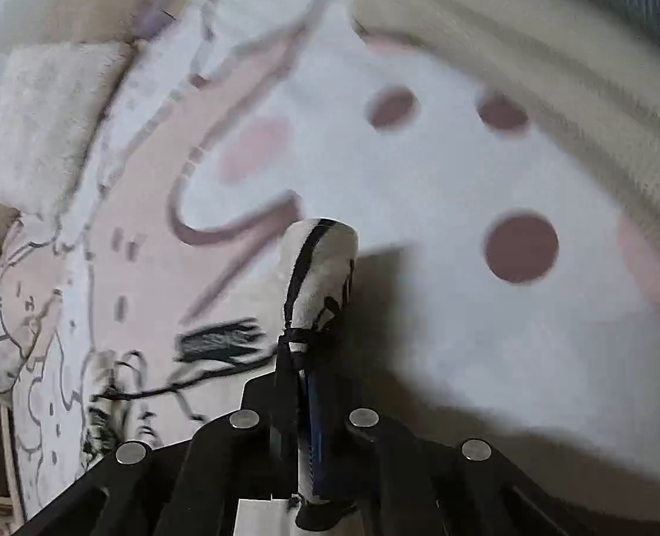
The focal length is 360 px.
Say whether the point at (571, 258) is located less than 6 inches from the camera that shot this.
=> yes
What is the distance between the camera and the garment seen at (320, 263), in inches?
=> 4.8
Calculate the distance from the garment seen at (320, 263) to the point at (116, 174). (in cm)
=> 38.2
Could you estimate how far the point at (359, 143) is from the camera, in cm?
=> 15.7
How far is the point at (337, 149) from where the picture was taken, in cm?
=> 16.5
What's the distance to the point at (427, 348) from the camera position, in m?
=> 0.117
